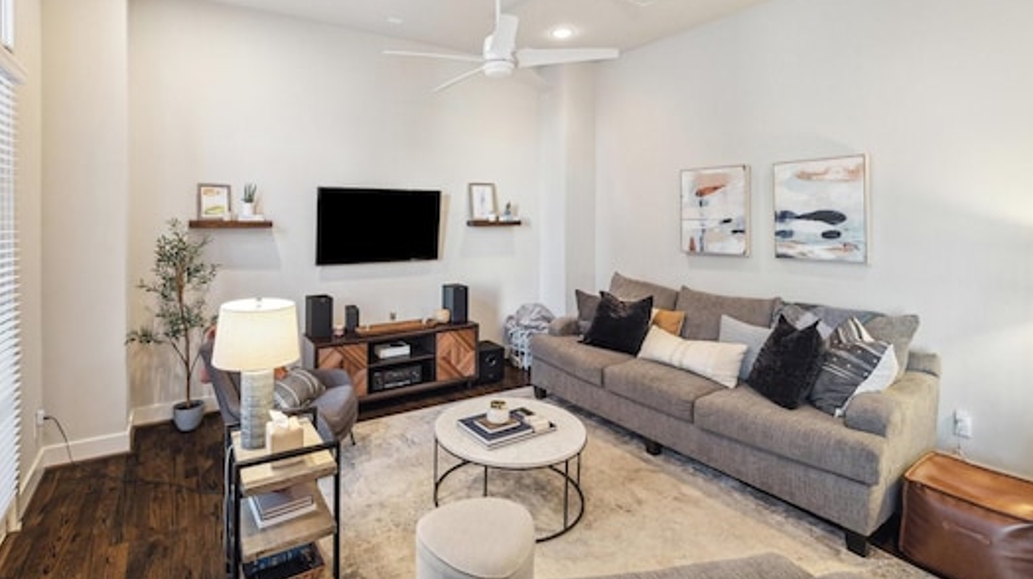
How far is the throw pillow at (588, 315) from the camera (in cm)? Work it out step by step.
Endpoints: (588, 292), (580, 334)
Physical size ≈ 36.3 cm
Apparent size = sqrt((588 - 580)^2 + (334 - 292)^2) = 43 px
Focal length ≈ 500 px
Depth = focal length * physical size / apparent size = 500 * 36.3 / 43 = 422.1 cm
